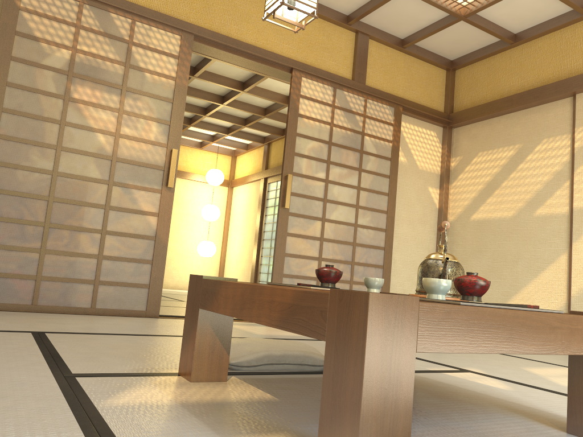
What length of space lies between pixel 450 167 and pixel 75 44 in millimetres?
3892

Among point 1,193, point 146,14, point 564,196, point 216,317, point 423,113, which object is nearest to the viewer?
point 216,317

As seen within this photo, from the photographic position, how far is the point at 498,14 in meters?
4.69

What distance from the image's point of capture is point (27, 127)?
11.2 feet

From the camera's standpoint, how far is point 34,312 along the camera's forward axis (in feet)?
10.9

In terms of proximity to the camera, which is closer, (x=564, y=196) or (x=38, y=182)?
(x=38, y=182)

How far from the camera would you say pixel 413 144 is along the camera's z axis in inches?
212

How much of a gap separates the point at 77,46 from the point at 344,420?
3508mm

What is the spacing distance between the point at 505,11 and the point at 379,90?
1.32m

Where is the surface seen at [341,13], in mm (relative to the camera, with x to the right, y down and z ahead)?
(484, -1989, 4906)

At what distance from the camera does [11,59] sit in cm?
339

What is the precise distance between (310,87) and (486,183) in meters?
2.07

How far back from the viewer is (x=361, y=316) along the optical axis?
0.96 m

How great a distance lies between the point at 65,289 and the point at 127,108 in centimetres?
138

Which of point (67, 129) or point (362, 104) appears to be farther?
point (362, 104)

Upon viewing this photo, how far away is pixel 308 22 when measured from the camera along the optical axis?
112 inches

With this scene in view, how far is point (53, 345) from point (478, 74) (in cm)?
492

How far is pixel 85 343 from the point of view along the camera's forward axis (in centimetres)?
224

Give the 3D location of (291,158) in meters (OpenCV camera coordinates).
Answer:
(0.00, -0.53, 4.47)

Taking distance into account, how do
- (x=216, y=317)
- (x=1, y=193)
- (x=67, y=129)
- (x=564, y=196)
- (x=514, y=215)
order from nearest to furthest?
(x=216, y=317) < (x=1, y=193) < (x=67, y=129) < (x=564, y=196) < (x=514, y=215)

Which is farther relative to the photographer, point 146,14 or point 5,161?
point 146,14

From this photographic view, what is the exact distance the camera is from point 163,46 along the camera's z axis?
3939mm

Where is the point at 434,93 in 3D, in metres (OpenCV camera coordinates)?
(1.59, -1.39, 5.61)
